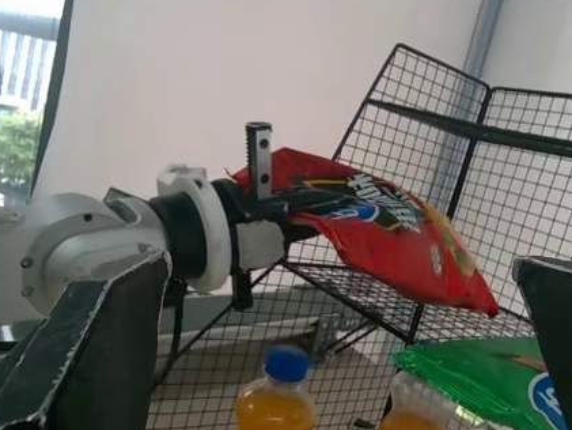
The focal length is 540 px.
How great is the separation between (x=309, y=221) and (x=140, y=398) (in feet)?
0.796

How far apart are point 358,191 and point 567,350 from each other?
0.274 m

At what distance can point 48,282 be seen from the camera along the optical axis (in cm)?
24.8

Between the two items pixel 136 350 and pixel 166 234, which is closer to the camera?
pixel 136 350

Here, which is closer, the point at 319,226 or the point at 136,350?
the point at 136,350

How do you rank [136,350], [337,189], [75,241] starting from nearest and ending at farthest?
[136,350]
[75,241]
[337,189]

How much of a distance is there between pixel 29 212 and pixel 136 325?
0.646 feet

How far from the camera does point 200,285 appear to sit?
30.8cm

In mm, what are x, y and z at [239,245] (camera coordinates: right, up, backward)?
(-26, -18, -309)

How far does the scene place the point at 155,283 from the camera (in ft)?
0.319

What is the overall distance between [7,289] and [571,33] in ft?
2.612

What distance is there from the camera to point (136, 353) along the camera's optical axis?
0.085 m

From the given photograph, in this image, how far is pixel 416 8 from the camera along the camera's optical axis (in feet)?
2.728

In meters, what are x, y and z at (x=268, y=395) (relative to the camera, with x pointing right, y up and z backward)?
(-0.012, -0.124, -0.371)

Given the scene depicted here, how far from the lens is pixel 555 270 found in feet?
0.296

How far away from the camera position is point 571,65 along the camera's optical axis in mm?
747

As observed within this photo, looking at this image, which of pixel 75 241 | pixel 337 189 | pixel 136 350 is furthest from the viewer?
pixel 337 189

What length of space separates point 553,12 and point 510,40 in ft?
0.241

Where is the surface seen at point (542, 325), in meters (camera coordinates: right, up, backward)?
(0.046, -0.020, -0.094)

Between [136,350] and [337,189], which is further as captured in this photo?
[337,189]

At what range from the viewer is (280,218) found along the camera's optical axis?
0.319 m

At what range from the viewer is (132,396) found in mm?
81

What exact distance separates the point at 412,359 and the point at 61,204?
18.5 centimetres
